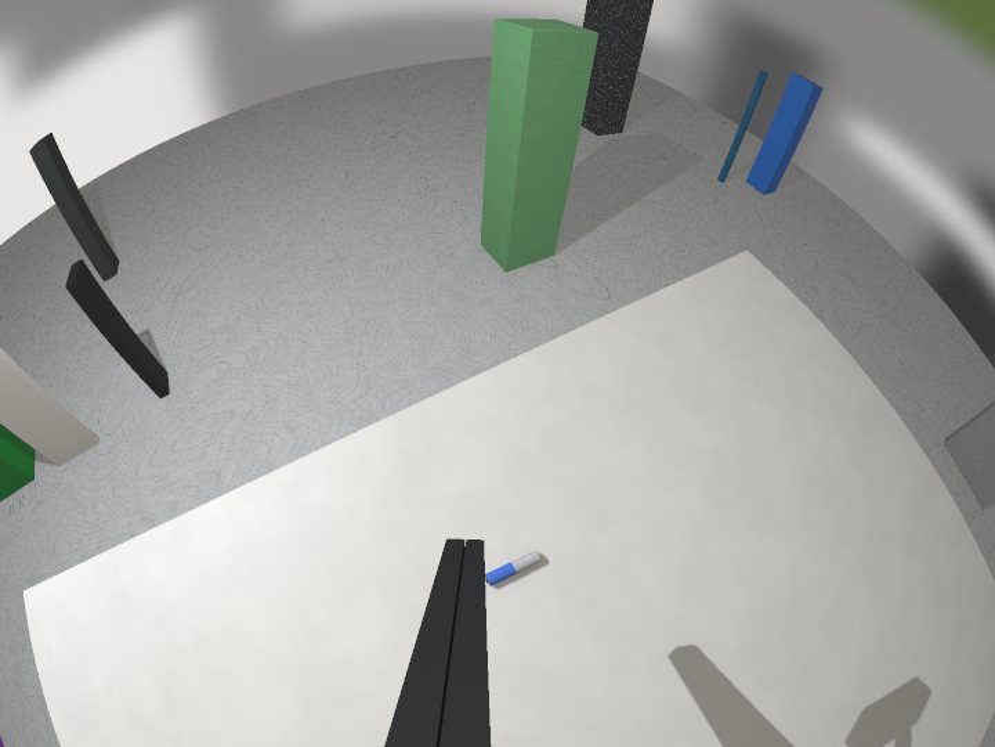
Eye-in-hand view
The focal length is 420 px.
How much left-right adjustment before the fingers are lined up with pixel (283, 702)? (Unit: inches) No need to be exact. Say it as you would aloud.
left by six inches
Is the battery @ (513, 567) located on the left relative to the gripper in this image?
no
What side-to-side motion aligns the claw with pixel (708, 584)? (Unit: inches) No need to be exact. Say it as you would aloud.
right by eight inches
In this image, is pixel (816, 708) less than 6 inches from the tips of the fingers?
no
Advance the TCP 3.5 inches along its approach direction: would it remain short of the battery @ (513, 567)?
yes
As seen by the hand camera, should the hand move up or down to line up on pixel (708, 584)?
down
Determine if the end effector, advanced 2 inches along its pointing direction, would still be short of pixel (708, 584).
yes
